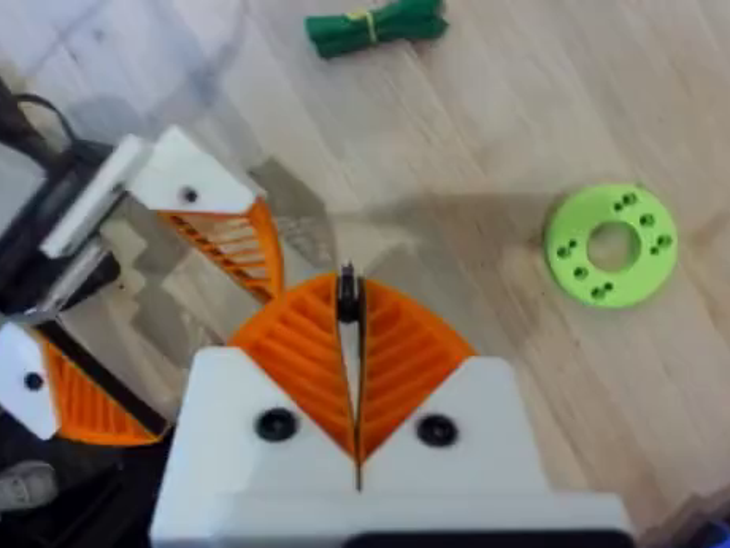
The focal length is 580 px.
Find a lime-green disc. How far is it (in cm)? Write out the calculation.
Pixel: (600, 205)
Edge pixels: (545, 246), (676, 246)
Apparent size = 676 - 545 = 131 px
Actual size ≈ 9.0 cm
Distance = focal length * actual size / apparent size = 580 * 9.0 / 131 = 39.8 cm
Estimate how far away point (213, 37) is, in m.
0.439
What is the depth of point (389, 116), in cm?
43.5
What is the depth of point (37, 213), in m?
0.269
